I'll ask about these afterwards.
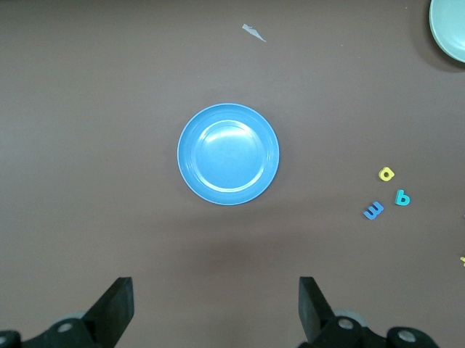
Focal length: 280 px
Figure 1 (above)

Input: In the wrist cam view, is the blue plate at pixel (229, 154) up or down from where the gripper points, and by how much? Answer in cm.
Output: 7.3 up
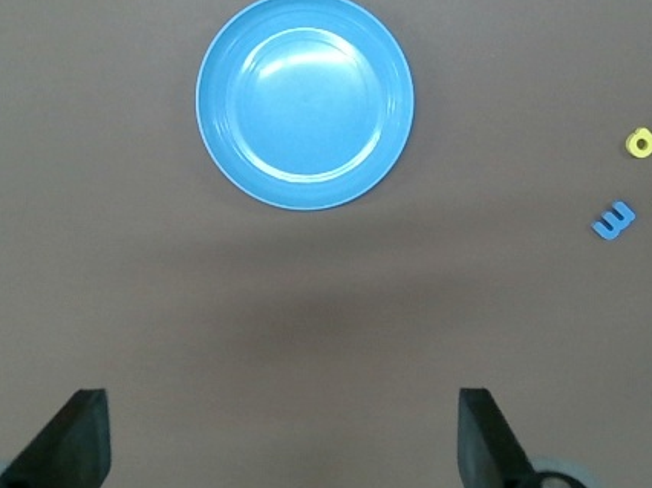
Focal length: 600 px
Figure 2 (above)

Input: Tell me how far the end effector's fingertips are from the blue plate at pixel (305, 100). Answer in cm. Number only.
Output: 41.1
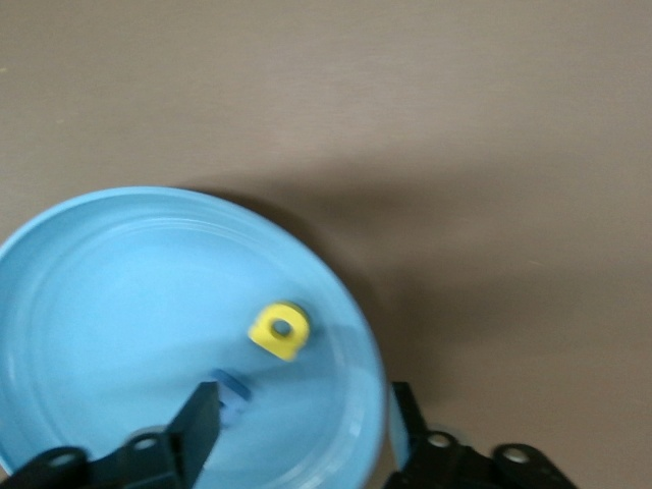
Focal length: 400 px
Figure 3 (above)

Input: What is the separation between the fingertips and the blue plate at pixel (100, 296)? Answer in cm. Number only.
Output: 11.0
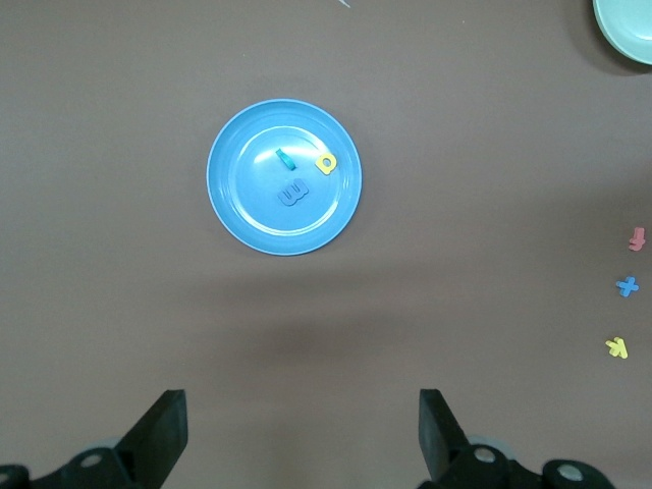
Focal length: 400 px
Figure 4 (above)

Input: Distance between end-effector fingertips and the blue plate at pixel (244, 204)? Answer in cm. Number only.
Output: 39.0
